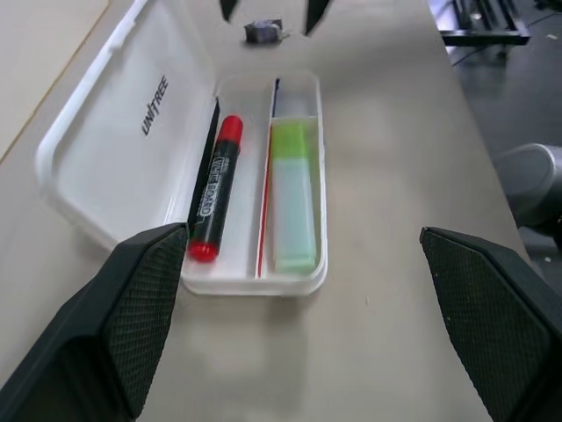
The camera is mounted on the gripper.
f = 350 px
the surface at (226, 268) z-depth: 7.9 inches
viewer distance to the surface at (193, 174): 8.7 inches
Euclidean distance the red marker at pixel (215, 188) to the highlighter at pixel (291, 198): 1.9 inches
